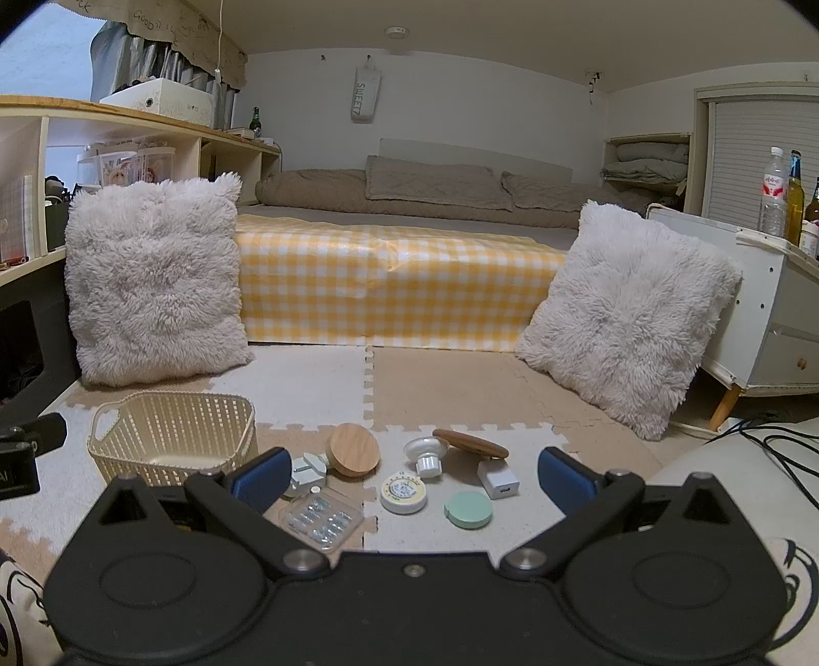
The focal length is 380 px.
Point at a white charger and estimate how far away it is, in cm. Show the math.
Location: (497, 480)
Endpoints: (482, 486), (512, 471)
Span in pixels = √((512 − 482)² + (486 − 471)²) = 34 px
Actual span ≈ 4.0 cm
Distance = focal length × actual span ÷ span in pixels = 380 × 4.0 ÷ 34 = 44.7 cm
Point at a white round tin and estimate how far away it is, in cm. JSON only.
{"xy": [404, 493], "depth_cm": 40.5}
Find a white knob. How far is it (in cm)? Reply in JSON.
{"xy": [428, 454], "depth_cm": 44.7}
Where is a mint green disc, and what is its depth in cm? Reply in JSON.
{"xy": [469, 508], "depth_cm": 39.2}
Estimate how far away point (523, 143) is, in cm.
193.9
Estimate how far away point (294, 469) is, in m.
0.419
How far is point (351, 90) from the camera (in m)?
1.720
